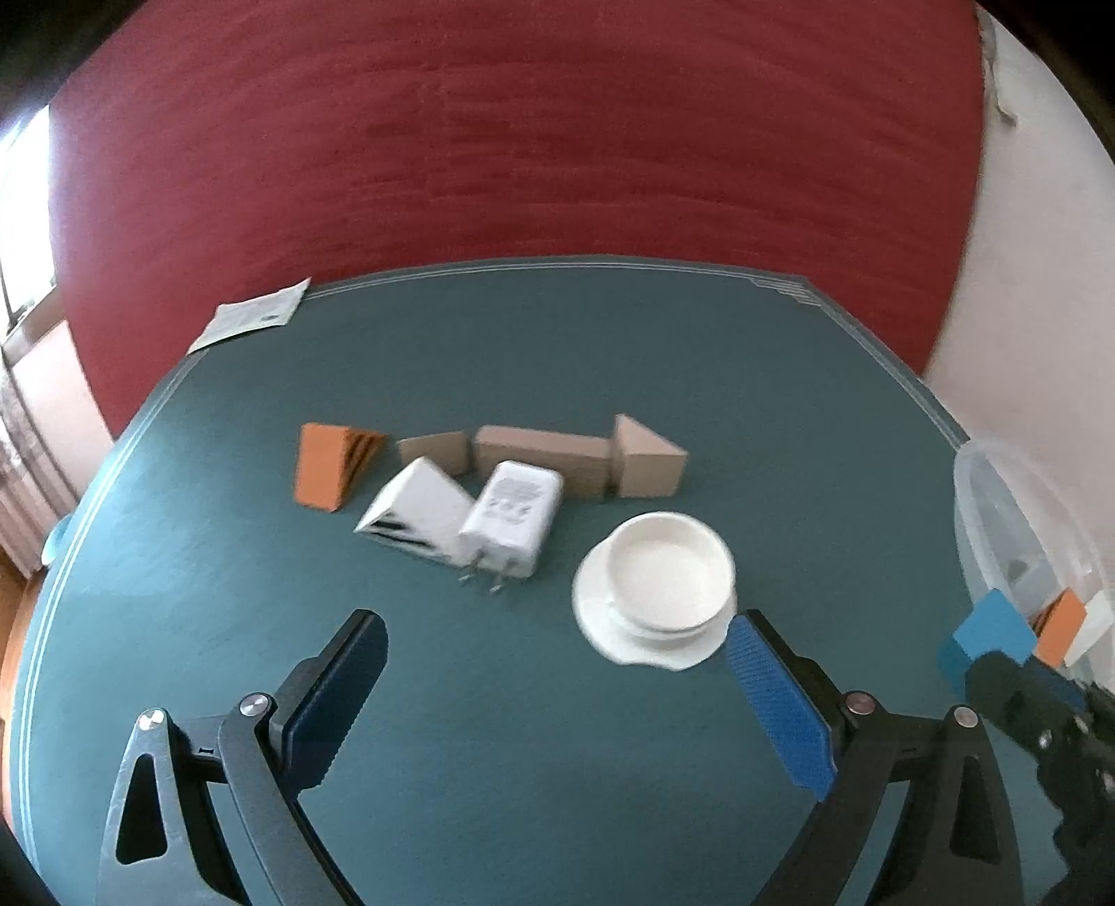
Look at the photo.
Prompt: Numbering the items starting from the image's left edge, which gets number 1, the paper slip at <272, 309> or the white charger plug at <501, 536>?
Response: the paper slip

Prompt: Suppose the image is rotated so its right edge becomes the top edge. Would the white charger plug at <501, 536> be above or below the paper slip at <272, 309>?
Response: above

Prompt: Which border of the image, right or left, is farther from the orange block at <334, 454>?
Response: right

